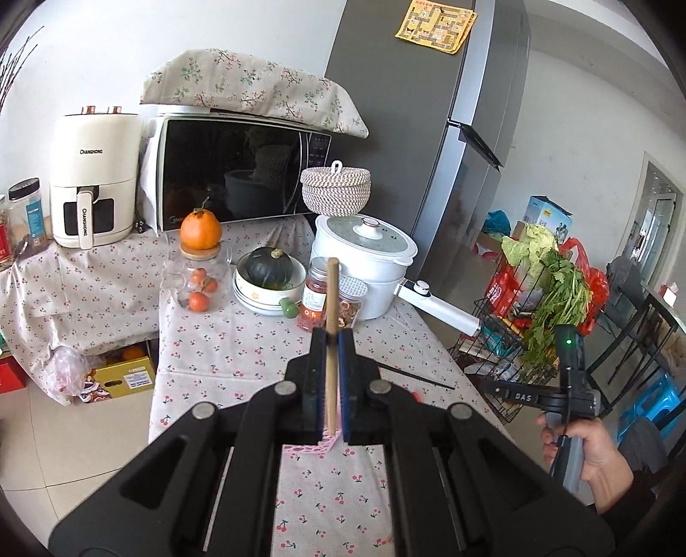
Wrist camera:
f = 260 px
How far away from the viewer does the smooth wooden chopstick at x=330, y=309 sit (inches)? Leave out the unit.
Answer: 5.2
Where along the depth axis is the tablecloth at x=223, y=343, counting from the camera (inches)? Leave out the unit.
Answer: 17.2
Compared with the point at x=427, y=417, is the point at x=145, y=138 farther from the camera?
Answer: Yes
